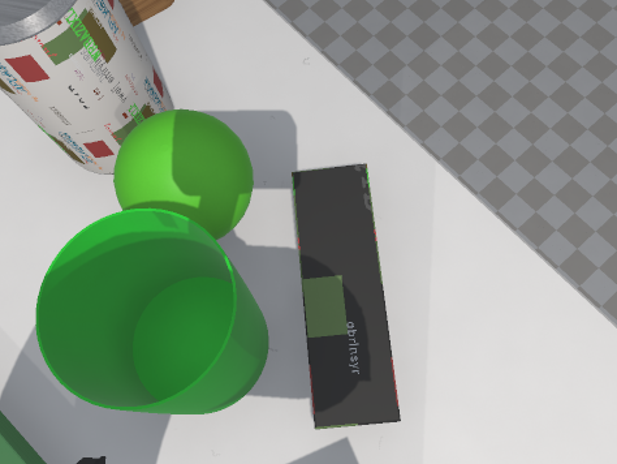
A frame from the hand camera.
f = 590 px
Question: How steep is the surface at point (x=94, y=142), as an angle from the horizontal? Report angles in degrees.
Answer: 90

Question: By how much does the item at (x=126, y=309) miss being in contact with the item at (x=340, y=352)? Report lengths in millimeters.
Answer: 19

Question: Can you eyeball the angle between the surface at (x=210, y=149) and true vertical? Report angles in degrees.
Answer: 54

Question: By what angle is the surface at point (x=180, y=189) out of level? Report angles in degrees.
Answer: 35

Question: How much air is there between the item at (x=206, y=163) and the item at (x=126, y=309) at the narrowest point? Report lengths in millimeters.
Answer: 7

